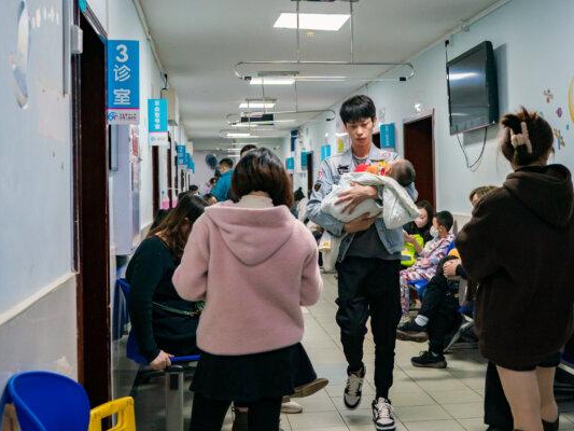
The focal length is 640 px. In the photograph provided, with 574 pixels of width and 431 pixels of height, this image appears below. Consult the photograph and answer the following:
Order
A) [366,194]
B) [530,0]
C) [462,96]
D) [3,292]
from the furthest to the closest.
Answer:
[462,96], [530,0], [366,194], [3,292]

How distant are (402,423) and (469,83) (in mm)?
3793

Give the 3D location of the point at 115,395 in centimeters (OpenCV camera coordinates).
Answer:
(-88, 92, 330)

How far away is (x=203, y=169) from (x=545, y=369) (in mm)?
23879

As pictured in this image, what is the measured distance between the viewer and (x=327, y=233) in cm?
321

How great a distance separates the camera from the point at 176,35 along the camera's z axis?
6990 mm

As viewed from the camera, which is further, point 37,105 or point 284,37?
point 284,37

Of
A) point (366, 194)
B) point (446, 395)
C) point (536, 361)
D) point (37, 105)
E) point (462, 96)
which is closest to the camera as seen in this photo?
point (37, 105)

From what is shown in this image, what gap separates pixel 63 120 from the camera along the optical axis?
2.16 m

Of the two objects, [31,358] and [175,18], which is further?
[175,18]

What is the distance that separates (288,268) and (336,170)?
141 cm

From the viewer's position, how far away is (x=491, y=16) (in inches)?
234

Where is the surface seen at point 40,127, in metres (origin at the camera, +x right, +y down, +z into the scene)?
(-0.70, -0.25, 1.83)

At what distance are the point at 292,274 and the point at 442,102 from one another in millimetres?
5666

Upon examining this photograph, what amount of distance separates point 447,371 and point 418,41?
14.1 feet

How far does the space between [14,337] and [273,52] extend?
679 cm

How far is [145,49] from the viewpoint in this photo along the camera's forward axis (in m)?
6.43

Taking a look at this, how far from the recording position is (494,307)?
7.37 ft

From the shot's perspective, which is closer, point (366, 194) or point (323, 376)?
point (366, 194)

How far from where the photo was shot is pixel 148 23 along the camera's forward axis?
21.3 feet

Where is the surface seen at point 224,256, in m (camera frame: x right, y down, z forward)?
(-0.19, 0.13, 1.98)

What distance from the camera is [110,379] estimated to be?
121 inches

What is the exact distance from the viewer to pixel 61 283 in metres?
2.01
